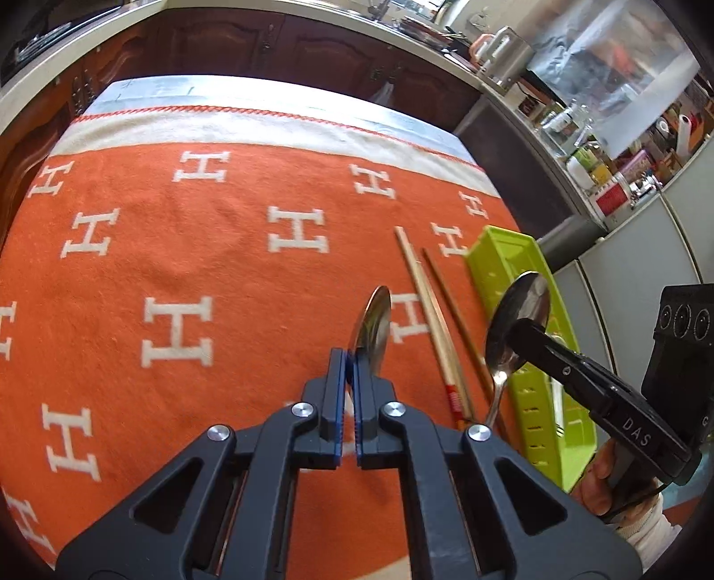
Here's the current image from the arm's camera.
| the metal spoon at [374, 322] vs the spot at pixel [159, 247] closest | The metal spoon at [374, 322]. |
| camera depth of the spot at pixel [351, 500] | 13.2 cm. |
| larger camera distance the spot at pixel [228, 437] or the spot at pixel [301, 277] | The spot at pixel [301, 277]. |
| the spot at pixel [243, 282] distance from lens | 17.5 cm. |
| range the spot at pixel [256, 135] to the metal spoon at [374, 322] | 24.0 cm. |
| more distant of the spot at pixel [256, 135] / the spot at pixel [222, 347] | The spot at pixel [256, 135]. |
